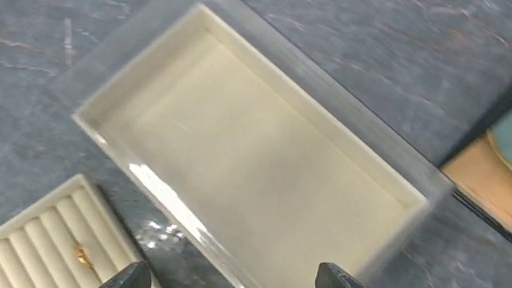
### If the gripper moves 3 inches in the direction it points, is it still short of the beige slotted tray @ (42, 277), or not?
yes

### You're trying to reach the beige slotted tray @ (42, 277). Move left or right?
left

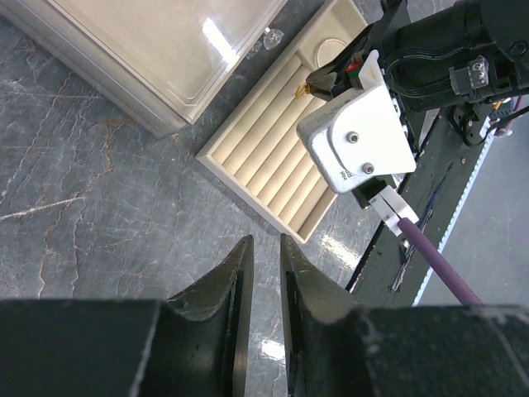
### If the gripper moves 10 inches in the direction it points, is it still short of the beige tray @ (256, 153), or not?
no

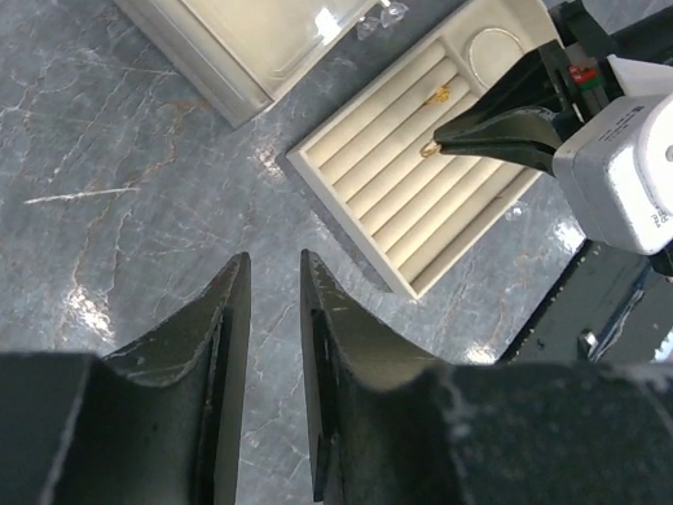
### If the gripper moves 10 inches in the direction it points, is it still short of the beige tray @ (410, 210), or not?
no

